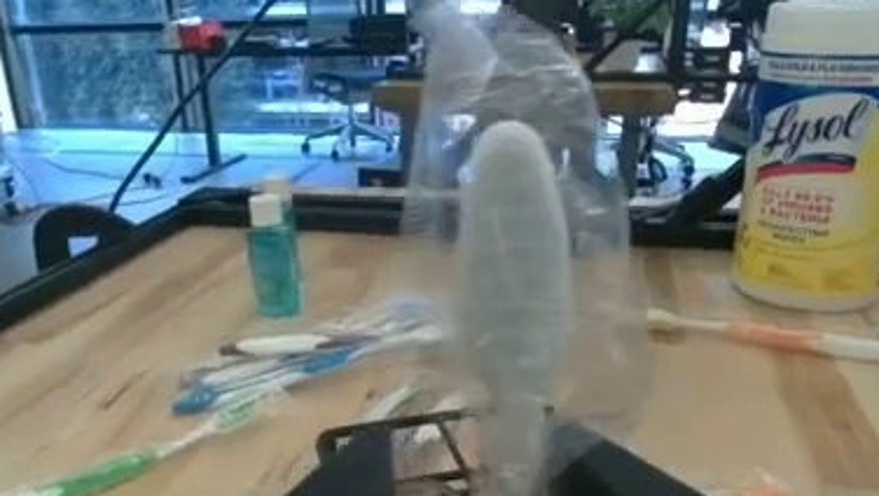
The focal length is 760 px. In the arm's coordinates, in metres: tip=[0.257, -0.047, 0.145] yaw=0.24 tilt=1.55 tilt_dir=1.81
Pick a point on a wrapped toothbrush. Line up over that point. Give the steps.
Wrapped toothbrush: at (513, 352)
Going straight down, the gripper lands at: (479, 443)
Gap right in the picture ≈ 0.004 m
Gap up in the picture ≈ -0.006 m (as if seen from straight overhead; perspective puts the point's pixel above the landing spot)
Picture right, in the arm's axes = (cos(yaw), sin(yaw)) = (cos(0.24), sin(0.24)) = (0.971, 0.238)
Picture up, in the arm's axes = (-sin(yaw), cos(yaw)) = (-0.238, 0.971)
Move = gap right × picture right + gap up × picture up = 0.004 × (0.971, 0.238) + (-0.006) × (-0.238, 0.971) = (0.005, -0.005) m
New position = tip + move = (0.257, -0.047) + (0.005, -0.005) = (0.262, -0.052) m
Distance to move = √(0.005² + (-0.005)²) = 0.007 m
Already lined up (within 0.02 m)? 0.007 < 0.02, so yes
